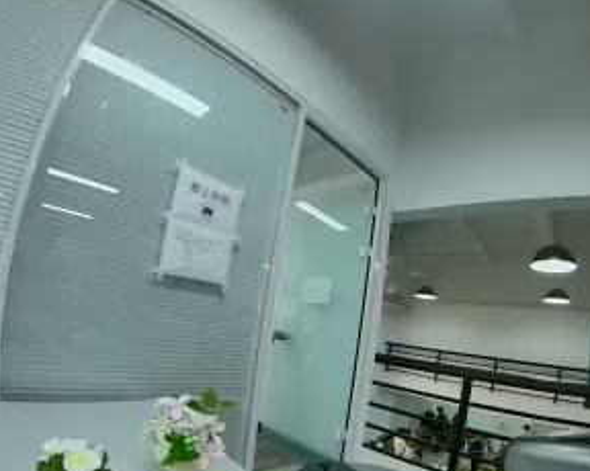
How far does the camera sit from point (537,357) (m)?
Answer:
3.203 m
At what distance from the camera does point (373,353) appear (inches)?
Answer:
80.3 in
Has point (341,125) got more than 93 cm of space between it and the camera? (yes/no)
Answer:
yes
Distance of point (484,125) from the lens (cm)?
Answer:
213.7 cm
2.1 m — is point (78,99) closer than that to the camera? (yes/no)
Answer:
yes
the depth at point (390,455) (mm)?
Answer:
1904 mm
